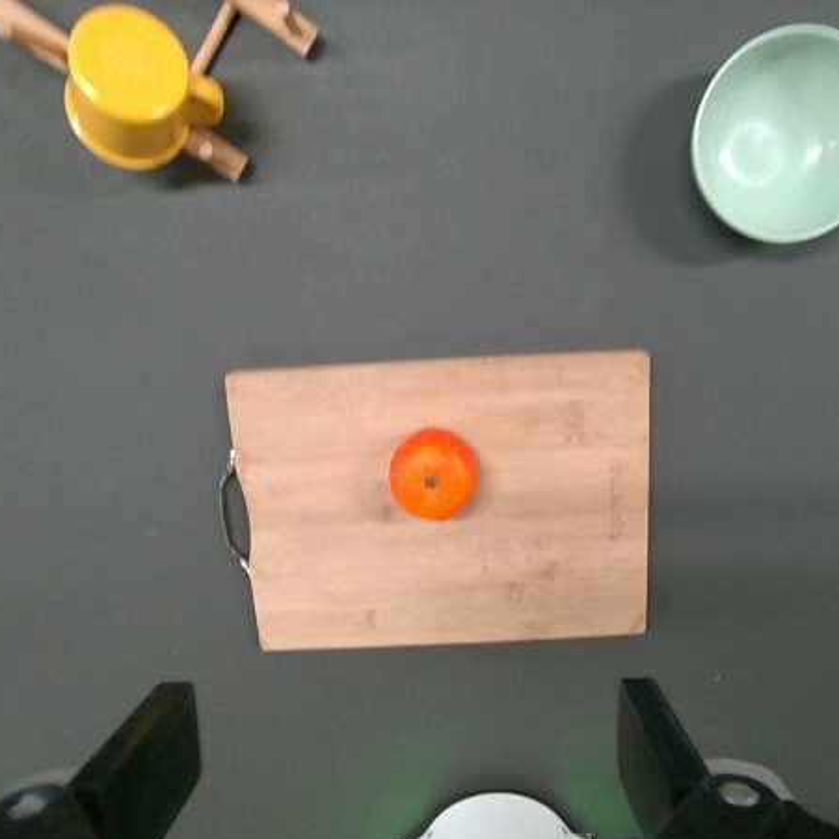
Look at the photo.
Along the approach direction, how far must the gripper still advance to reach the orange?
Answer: ~36.2 cm
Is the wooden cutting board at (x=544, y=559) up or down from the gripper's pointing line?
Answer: down
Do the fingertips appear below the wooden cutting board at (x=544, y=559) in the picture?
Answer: yes
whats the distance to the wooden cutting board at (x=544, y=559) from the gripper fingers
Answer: ~43.8 cm
